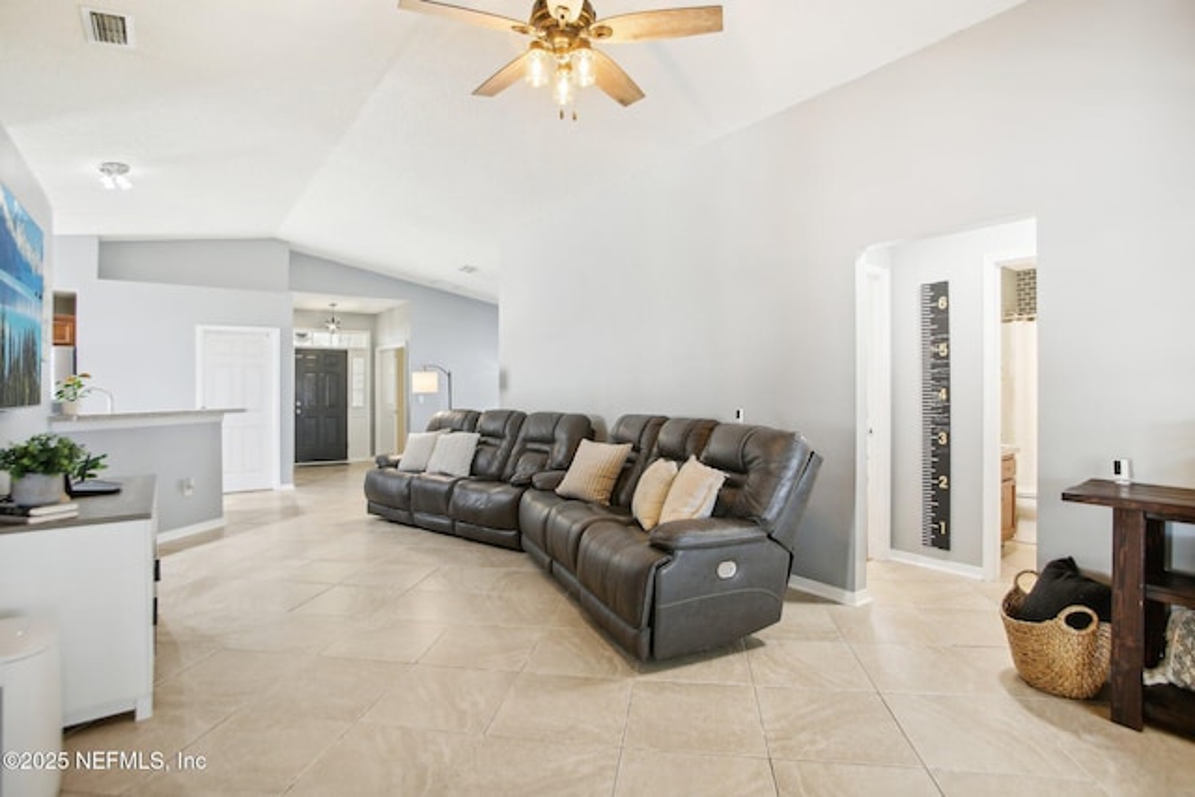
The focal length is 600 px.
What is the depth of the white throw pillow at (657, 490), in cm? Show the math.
Opposite edges: (669, 459), (642, 528)
Physical size ~ 39.8 cm
Apparent size = sqrt((669 - 642)**2 + (528 - 459)**2) = 74 px
Distance = focal length * physical size / apparent size = 600 * 39.8 / 74 = 322.7 cm
